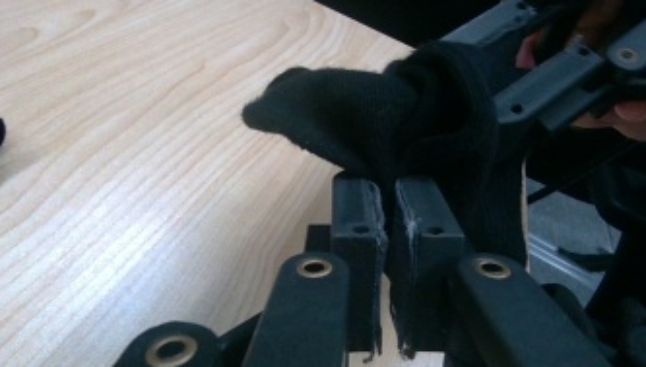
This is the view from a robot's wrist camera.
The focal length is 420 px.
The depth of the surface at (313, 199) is 24 cm.
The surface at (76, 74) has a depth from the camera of 26 cm.
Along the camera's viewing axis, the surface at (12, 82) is 24 cm out.
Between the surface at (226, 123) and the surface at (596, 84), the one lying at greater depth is the surface at (226, 123).
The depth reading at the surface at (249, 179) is 24 cm.
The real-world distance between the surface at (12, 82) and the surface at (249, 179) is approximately 14 cm.
